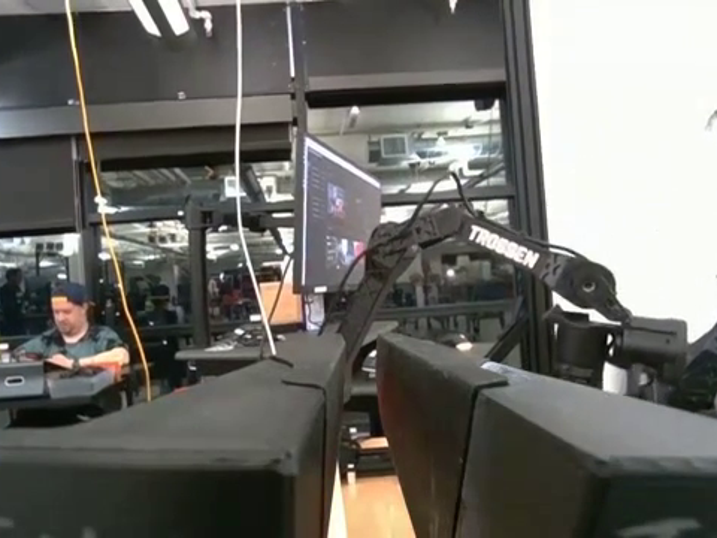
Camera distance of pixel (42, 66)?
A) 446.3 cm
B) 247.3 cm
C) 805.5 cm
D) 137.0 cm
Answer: B)
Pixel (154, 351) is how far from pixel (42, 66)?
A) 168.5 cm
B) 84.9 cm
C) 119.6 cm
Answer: A)
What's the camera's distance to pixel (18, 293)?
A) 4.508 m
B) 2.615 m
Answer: B)
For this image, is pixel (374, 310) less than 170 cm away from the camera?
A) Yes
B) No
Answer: A)
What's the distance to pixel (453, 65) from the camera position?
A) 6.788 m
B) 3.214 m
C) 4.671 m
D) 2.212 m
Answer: D)
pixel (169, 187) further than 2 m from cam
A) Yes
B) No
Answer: A)
